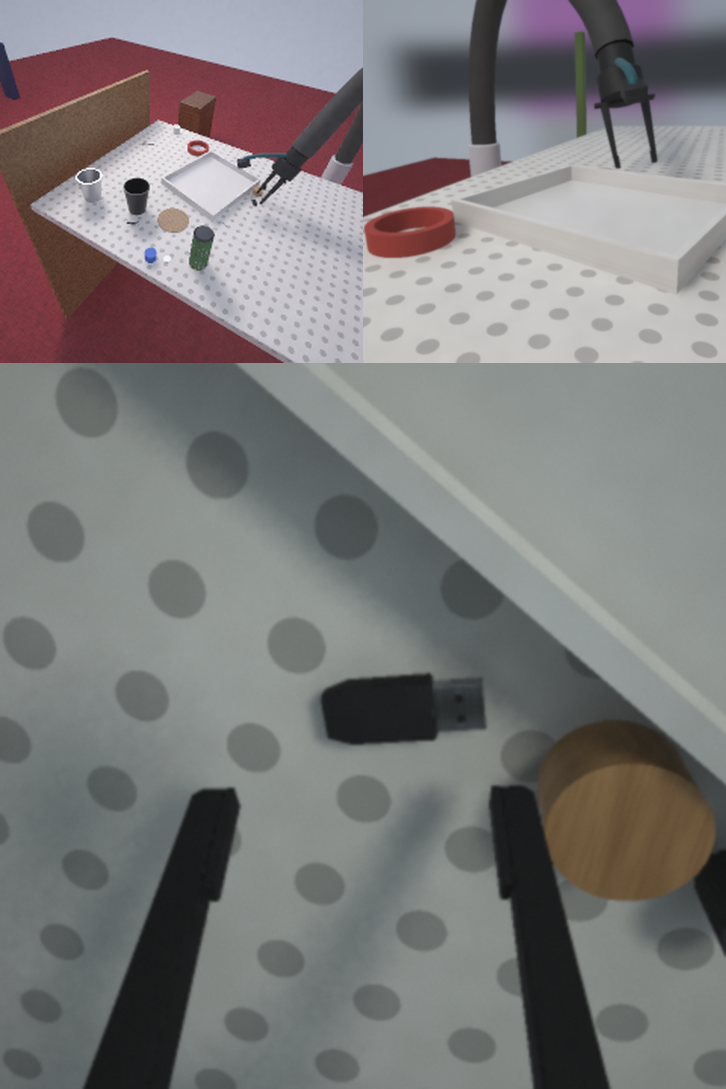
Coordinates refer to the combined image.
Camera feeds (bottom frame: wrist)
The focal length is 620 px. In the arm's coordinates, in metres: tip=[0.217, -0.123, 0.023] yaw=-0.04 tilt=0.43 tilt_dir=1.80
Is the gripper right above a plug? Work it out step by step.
Plug: pixel (401, 707)
Where the gripper would land: (383, 732)
Error right in the image ≈ 0.006 m
Error up in the image ≈ 0.011 m
Image right, in the arm's axes = (cos(yaw), sin(yaw)) = (cos(-0.04), sin(-0.04)) = (0.999, -0.040)
Image up, in the arm's axes = (-sin(yaw), cos(yaw)) = (0.040, 0.999)
Move = error right * image right + error up * image up = 0.006 * (0.999, -0.040) + 0.011 * (0.040, 0.999) = (0.006, 0.011) m
New position = tip + move = (0.217, -0.123) + (0.006, 0.011) = (0.223, -0.112) m
Distance to move = sqrt(0.006^2 + 0.011^2) = 0.013 m
Lined up (within 0.02 m)? 0.013 < 0.02, so yes
